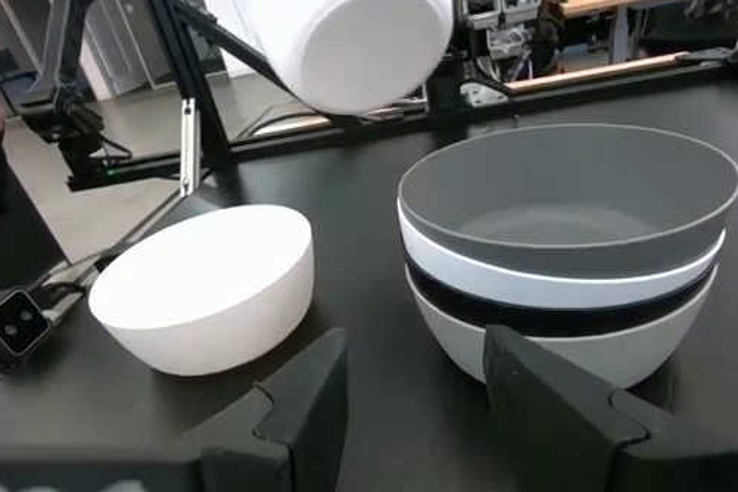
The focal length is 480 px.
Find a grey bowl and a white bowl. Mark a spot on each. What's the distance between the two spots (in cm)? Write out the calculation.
Grey bowl: at (563, 201), depth ≈ 30.5 cm
White bowl: at (245, 262), depth ≈ 40.0 cm
Difference in the image plane ≈ 23.2 cm
Depth difference = 40.0 - 30.5 = 9.5 cm
Distance = √(difference in the image plane² + depth difference²) = √(23.2² + 9.5²) = 25.1 cm
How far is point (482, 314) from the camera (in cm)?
20.8
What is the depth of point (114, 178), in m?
0.78
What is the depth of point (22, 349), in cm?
37.6
